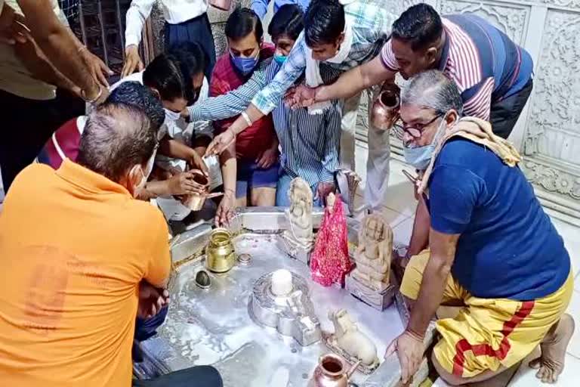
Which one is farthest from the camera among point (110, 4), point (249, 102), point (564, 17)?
point (110, 4)

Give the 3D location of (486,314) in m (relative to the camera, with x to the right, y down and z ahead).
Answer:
(0.56, 0.35, 1.62)

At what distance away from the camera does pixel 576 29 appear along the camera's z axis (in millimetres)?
2693

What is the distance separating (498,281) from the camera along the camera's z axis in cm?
159

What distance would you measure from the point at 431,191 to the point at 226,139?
0.98m

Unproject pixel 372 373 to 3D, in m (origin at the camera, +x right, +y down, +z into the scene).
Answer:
(0.22, 0.48, 1.50)

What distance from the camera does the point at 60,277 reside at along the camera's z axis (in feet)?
3.59

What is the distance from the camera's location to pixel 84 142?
4.10ft

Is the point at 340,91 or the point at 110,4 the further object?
the point at 110,4

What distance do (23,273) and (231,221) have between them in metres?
1.07

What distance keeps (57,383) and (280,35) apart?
153cm

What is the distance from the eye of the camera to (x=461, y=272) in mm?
1649

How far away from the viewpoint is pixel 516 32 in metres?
2.88

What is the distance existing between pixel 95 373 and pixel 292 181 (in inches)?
41.9

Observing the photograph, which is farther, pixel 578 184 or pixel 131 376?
pixel 578 184

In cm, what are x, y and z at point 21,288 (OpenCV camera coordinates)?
(-52, 18, 109)

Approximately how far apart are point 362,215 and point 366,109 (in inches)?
42.0

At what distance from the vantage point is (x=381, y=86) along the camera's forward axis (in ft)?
7.15

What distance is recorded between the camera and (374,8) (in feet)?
6.91

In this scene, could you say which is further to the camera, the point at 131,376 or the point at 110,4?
the point at 110,4

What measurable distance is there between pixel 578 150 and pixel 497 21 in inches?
30.8

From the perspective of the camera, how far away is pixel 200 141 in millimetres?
2387

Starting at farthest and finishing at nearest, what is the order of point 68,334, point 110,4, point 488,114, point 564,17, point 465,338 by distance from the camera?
point 110,4 → point 564,17 → point 488,114 → point 465,338 → point 68,334
